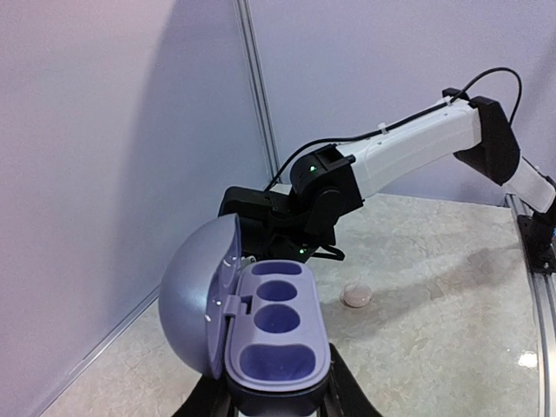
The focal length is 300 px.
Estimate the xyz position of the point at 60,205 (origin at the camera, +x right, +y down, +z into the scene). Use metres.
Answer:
(-0.366, 0.002, 0.412)

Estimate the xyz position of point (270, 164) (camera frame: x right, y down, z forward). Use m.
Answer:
(-0.017, -0.133, 0.985)

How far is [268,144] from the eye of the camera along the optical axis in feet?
3.110

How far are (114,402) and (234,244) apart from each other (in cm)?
48.1

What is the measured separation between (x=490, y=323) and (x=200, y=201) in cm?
67.1

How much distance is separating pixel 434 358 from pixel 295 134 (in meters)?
0.729

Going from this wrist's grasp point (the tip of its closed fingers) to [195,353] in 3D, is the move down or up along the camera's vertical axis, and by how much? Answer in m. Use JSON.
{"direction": "up", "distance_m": 0.021}

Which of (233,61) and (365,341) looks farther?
(233,61)

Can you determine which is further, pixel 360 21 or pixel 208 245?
pixel 360 21

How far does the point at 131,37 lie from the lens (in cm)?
48.0

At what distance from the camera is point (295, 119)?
0.876 metres

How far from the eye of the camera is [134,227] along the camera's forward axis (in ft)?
1.824

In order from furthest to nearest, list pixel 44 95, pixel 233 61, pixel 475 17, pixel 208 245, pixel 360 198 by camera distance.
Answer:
1. pixel 233 61
2. pixel 475 17
3. pixel 44 95
4. pixel 360 198
5. pixel 208 245

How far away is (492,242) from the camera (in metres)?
0.518

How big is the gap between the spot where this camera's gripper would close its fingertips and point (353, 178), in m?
0.240

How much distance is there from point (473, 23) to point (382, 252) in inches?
22.90

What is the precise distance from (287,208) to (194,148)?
0.427 m

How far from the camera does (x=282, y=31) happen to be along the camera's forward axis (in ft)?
2.443

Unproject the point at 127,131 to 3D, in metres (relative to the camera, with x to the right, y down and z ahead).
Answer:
(-0.289, -0.142, 0.516)

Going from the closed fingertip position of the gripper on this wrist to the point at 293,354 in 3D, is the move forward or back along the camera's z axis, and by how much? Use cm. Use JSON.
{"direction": "back", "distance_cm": 2.3}

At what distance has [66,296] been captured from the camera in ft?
1.395

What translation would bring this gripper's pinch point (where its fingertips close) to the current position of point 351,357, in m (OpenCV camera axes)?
(0.112, 0.174, 0.297)

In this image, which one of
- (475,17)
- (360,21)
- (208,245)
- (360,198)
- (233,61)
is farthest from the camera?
(233,61)

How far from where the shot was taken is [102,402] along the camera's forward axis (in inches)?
13.95

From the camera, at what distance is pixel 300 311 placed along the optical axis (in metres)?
0.083

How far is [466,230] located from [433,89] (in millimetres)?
353

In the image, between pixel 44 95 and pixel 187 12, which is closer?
pixel 44 95
